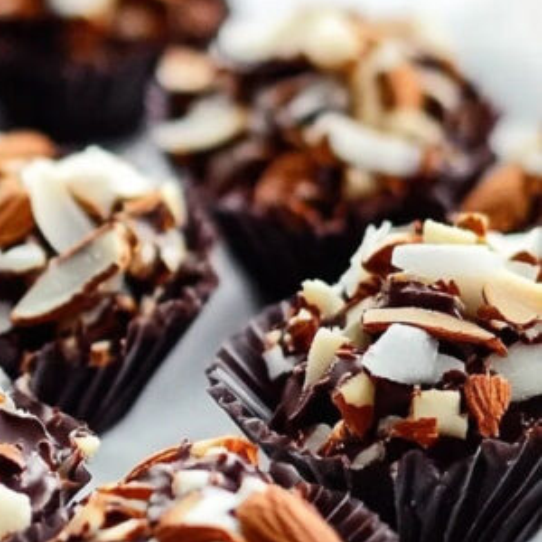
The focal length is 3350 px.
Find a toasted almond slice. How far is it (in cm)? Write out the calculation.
Pixel: (434, 324)
Endpoints: (364, 311), (501, 344)
Apparent span = sqrt((501 - 364)^2 + (344 - 311)^2) = 141 px
Physical span ≈ 1.7 cm
Distance from the camera = focal length * physical span / apparent span = 3350 * 1.7 / 141 = 40.4 cm
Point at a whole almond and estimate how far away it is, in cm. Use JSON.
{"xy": [295, 539], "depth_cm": 37.9}
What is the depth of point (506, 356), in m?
0.41
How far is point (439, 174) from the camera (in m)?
0.46
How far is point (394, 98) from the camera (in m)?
0.47
